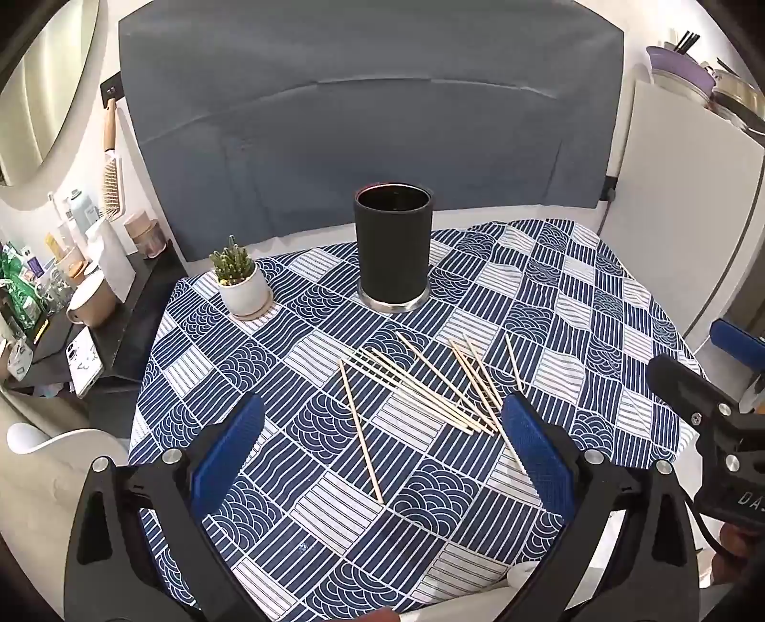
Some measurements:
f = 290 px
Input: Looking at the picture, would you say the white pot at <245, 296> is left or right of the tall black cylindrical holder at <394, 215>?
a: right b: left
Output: b
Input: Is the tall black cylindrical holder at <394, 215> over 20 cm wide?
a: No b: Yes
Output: a
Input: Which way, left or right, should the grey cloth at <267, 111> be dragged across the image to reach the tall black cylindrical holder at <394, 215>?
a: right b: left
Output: a
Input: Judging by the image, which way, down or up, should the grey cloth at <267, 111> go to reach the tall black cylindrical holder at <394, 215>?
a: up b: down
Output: b
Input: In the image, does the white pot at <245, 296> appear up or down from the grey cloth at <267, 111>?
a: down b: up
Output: a
